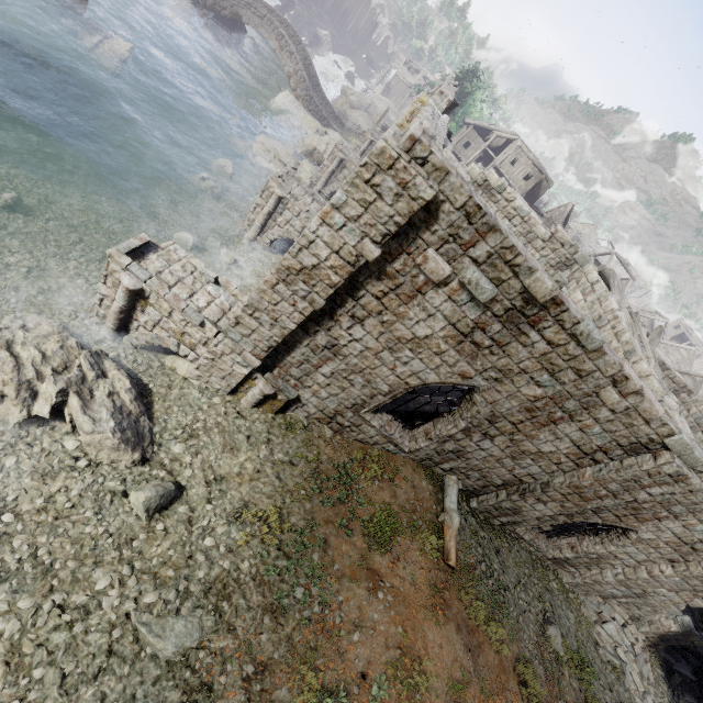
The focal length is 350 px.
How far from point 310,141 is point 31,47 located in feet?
56.0

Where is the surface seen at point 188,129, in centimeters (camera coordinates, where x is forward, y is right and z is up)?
(2239, -1039, 1417)

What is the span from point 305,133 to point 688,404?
34636mm

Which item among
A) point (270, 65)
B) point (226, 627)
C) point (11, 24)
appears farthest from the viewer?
point (270, 65)

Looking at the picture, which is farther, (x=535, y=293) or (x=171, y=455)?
(x=171, y=455)

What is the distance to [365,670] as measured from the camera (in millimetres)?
7137

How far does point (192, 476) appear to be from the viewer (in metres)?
8.91

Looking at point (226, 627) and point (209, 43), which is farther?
point (209, 43)

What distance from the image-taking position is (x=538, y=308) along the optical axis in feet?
23.5

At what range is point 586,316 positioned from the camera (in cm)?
715

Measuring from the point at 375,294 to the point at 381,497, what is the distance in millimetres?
5807

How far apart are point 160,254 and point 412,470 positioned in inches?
390

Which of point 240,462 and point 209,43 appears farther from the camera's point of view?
point 209,43

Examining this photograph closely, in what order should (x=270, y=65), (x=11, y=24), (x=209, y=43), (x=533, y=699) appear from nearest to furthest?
(x=533, y=699)
(x=11, y=24)
(x=209, y=43)
(x=270, y=65)

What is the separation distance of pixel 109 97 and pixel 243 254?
12.6m

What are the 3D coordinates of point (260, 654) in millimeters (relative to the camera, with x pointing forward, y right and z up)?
(6980, -1800, -6010)

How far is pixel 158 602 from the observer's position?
23.0ft

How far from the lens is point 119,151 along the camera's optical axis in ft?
57.0

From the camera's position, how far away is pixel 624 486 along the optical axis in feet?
30.3

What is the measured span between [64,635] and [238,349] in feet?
21.1

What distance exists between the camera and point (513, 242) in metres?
6.62

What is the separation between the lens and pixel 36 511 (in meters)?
7.23

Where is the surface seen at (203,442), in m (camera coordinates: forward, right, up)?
(9.64, -4.05, -2.49)
